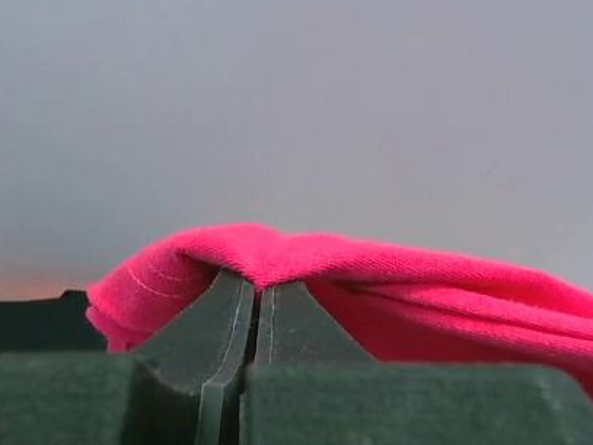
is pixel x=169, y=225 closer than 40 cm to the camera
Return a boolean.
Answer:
False
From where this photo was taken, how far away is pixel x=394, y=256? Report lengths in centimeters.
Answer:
13.9
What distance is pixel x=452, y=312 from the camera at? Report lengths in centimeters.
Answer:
14.3
